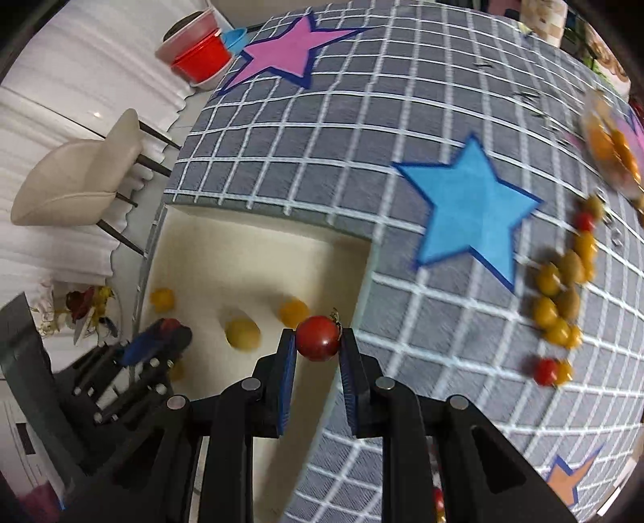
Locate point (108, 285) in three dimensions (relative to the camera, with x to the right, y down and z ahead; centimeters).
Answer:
(-136.1, 7.5, 120.3)

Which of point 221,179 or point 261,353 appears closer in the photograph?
point 261,353

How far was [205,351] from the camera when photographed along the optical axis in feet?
0.690

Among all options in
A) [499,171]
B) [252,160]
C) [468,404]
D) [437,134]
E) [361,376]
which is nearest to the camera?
[468,404]

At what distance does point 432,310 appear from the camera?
0.526 ft

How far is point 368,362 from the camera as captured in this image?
9.3 centimetres

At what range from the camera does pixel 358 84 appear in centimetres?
20.0

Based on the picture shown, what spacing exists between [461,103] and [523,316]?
0.650 ft

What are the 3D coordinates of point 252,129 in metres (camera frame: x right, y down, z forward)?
(-0.069, -0.158, 0.231)

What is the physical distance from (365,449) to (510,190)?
0.241 metres

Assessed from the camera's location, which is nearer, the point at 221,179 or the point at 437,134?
the point at 437,134

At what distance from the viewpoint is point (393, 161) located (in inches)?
7.14

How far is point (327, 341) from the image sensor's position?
11.1 centimetres

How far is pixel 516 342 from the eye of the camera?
0.443 ft

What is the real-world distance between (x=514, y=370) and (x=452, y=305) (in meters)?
0.077

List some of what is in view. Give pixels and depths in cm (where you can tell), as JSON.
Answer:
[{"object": "blue star", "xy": [471, 209], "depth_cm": 15.8}, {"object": "pink star", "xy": [282, 56]}, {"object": "orange star", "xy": [568, 481]}]

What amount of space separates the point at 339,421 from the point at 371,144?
0.753ft

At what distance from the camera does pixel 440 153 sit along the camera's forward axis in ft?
0.555
